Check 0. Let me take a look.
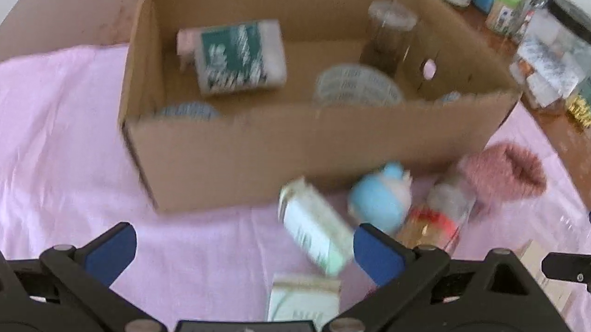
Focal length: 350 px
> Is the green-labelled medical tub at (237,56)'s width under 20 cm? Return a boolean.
True
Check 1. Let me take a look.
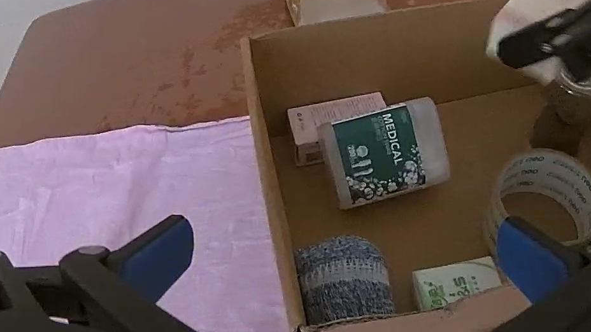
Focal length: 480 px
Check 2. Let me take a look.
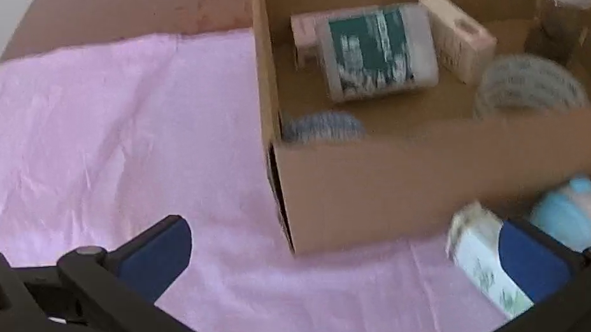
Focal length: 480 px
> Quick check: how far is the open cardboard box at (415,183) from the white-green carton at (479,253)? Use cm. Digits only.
5.2
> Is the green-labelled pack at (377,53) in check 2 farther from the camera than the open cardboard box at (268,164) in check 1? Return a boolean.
True
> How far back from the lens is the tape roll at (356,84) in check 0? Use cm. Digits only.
31.2
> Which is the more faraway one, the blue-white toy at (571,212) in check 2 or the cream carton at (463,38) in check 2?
cream carton
